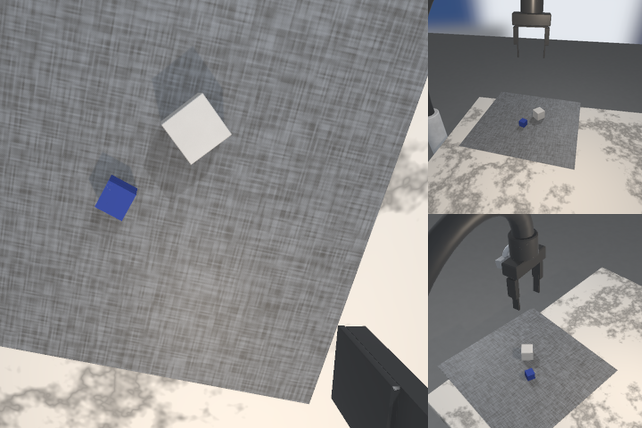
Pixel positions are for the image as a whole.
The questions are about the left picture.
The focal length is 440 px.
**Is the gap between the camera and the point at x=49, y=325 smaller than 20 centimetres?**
No

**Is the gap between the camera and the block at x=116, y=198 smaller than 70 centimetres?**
Yes

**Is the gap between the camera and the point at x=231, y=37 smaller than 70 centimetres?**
Yes

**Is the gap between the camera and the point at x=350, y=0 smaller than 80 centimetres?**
Yes

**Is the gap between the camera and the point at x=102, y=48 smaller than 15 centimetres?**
No

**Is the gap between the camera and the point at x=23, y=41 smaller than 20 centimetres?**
No

